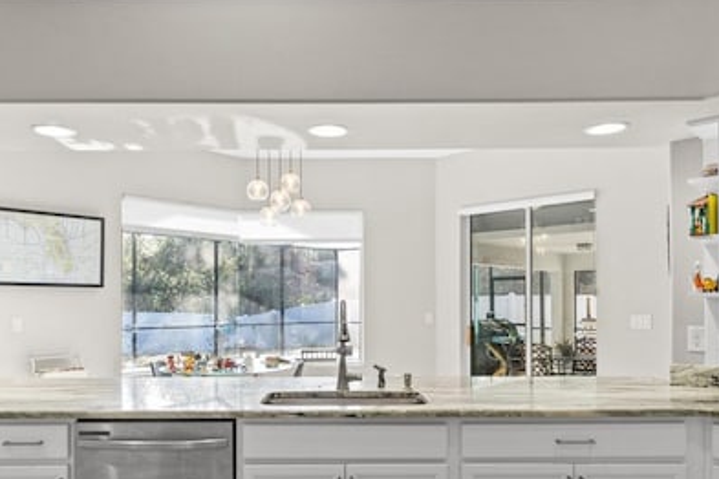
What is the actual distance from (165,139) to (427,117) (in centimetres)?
128

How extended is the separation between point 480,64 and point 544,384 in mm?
1517

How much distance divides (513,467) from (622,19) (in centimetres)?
181

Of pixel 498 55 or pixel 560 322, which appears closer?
pixel 498 55

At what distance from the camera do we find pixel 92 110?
2740 millimetres

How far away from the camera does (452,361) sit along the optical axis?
6.77 m

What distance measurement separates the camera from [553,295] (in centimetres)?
599

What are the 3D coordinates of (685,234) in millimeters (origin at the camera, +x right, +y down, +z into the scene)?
(1678, -17, 3399)

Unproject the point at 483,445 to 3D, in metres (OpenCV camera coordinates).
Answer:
(0.48, 0.79, 2.44)

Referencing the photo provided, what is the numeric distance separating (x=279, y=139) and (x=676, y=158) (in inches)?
80.8

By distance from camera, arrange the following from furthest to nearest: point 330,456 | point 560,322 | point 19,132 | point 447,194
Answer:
point 447,194 > point 560,322 > point 19,132 > point 330,456

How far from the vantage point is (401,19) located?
269 cm

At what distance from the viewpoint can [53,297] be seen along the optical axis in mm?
5781

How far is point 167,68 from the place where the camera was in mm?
2654

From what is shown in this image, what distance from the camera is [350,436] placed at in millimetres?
2429

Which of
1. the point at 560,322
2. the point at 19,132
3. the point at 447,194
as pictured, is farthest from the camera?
the point at 447,194

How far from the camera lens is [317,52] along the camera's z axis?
8.76 ft

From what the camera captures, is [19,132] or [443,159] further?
[443,159]

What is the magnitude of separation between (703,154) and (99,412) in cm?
306

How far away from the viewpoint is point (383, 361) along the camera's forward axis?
23.4 ft

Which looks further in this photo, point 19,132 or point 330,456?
point 19,132

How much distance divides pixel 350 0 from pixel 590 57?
3.22 ft

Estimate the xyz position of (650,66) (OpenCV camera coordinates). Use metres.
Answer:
(1.15, -0.68, 2.67)
